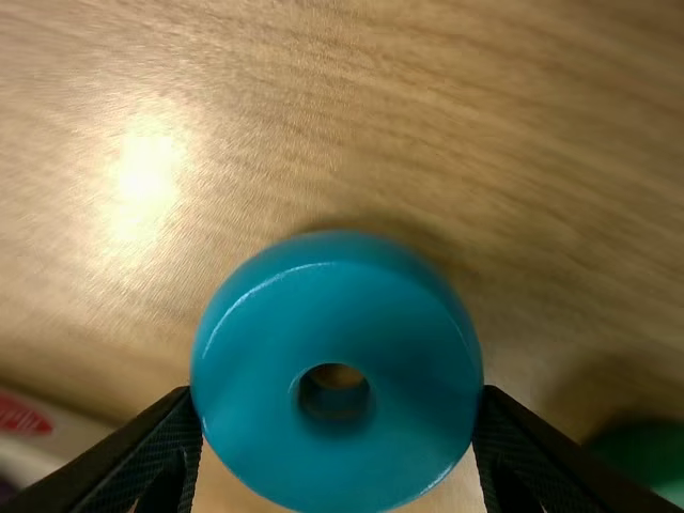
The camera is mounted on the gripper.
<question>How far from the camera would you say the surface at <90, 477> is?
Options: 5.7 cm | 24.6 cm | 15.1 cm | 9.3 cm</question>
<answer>5.7 cm</answer>
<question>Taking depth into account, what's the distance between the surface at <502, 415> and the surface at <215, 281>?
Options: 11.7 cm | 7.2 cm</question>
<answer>7.2 cm</answer>
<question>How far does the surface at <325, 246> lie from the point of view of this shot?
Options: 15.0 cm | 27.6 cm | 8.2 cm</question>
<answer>8.2 cm</answer>
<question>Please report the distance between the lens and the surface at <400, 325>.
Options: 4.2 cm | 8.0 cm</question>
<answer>8.0 cm</answer>
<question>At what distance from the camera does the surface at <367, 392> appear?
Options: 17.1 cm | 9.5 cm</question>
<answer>9.5 cm</answer>
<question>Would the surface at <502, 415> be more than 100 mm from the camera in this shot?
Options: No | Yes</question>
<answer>No</answer>
